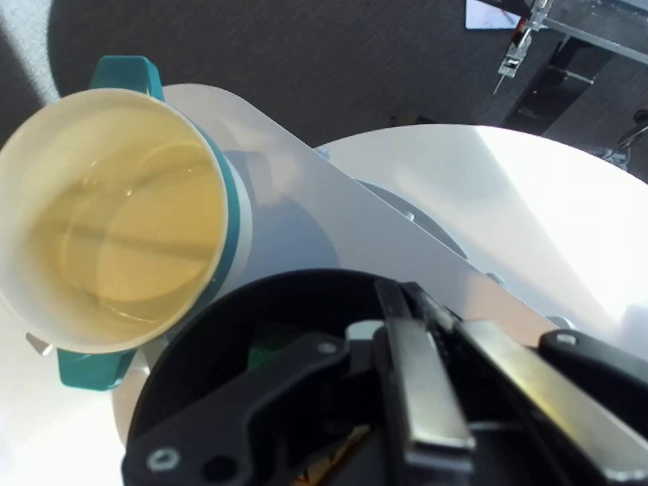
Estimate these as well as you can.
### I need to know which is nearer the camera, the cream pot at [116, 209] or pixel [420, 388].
Closer: pixel [420, 388]

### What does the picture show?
A robot gripper reaches over a dark round container beside a cream pot with teal handles, on a white surface.

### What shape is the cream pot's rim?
The rim is round.

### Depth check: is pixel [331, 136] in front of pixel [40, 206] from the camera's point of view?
no

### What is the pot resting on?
A white tabletop-like surface

